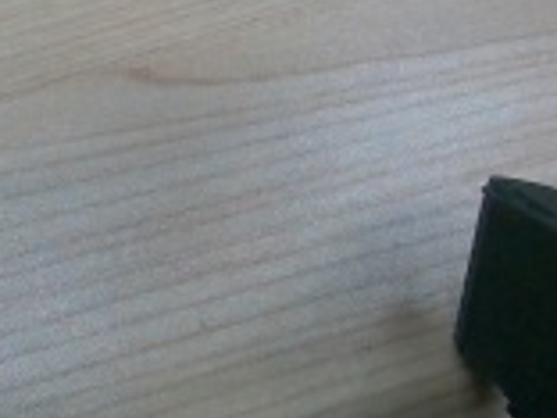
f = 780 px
Q1. In this picture, how far from the camera is the spot at pixel (523, 405) (centimeters)?
A1. 10.2 centimetres.

Q2. camera to the spot at pixel (126, 259) distance pls
(in centimeters)
A2. 10.5 centimetres.

Q3. Can you tell me which is farther away, the spot at pixel (230, 173) or the spot at pixel (498, 23)?
A3. The more distant is the spot at pixel (498, 23).

Q4. How far are the spot at pixel (119, 66) and the spot at pixel (498, 23) from each other (centimeters)?
A4. That's roughly 6.4 centimetres.

Q5. Check: the spot at pixel (119, 66) nearer than 20 centimetres to camera?
A5. Yes

